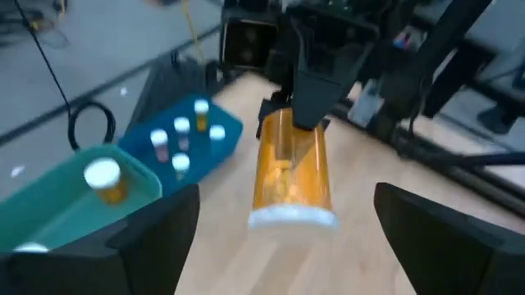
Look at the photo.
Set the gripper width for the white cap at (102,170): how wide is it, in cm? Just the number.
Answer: 4.8
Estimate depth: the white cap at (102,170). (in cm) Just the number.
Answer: 37.9
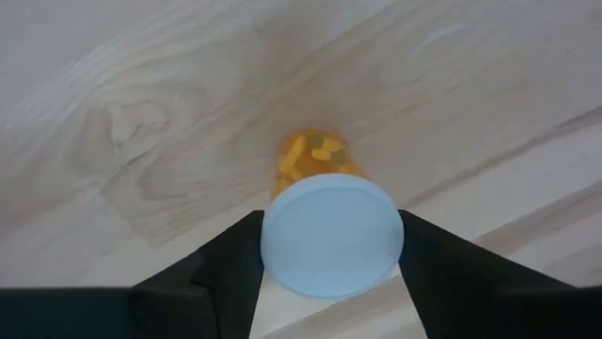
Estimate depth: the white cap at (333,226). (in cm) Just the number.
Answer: 9.0
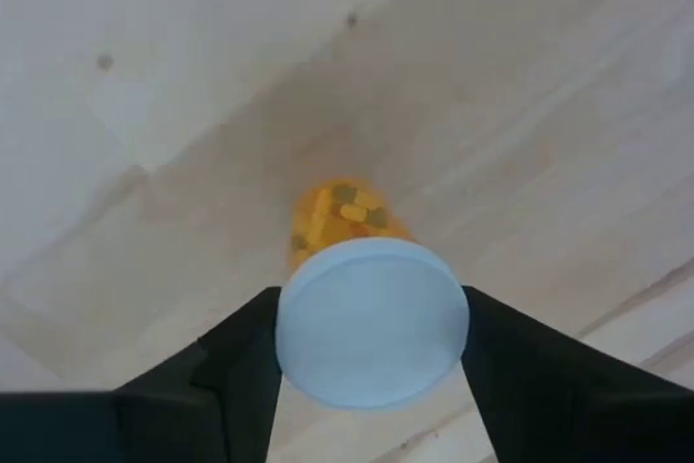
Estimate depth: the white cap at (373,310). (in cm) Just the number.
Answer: 9.1
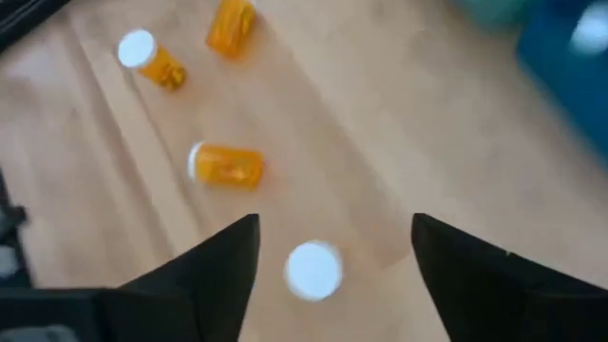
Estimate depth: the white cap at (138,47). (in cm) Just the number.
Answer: 32.9
